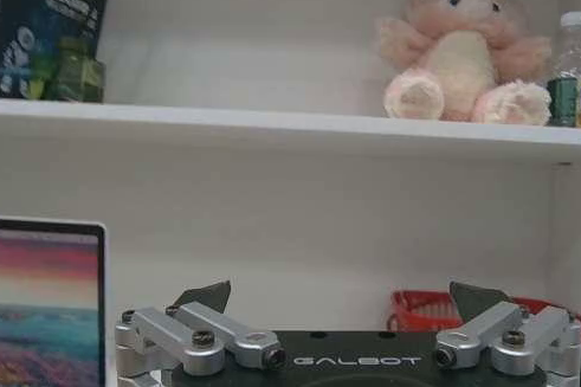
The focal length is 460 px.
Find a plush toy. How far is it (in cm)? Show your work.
Position in the image: (454, 52)
Opposite edges: (379, 45), (550, 53)
Apparent size = sqrt((550 - 379)**2 + (53 - 45)**2) = 171 px
Physical size ~ 23.1 cm
Depth = focal length * physical size / apparent size = 460 * 23.1 / 171 = 62.1 cm
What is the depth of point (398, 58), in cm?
65.8
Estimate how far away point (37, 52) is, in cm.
66.8
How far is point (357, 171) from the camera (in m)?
0.751
